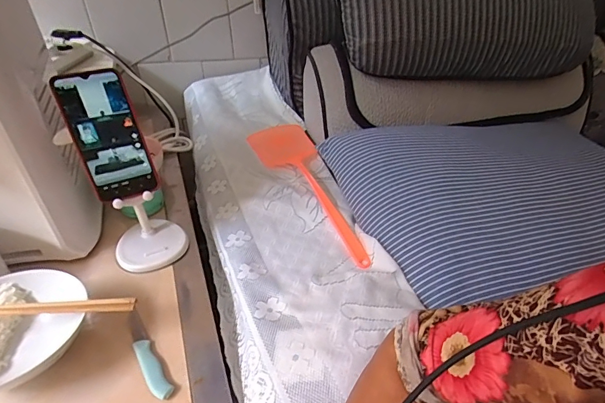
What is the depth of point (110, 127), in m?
0.477
